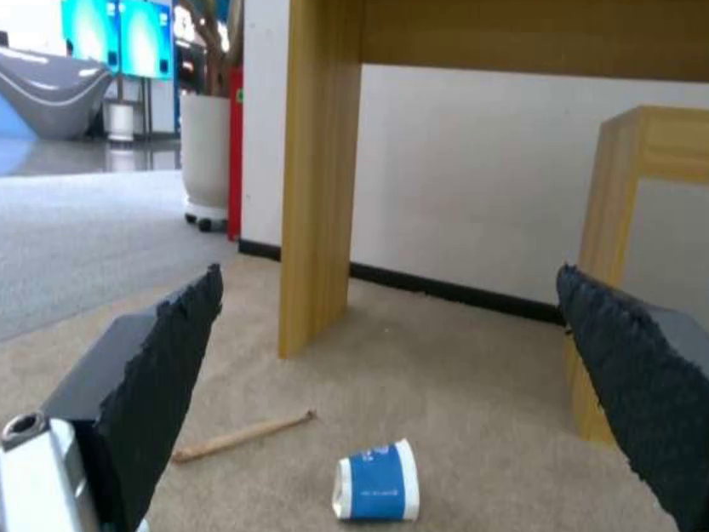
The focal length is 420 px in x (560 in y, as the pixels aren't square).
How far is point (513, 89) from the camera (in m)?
1.352
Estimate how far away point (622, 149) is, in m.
0.801
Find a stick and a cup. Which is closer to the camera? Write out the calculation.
Stick: at (243, 436), depth ≈ 71.3 cm
Cup: at (376, 482), depth ≈ 59.2 cm
Compare the depths: 59.2 < 71.3
Closer to the camera: cup
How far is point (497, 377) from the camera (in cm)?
101.6
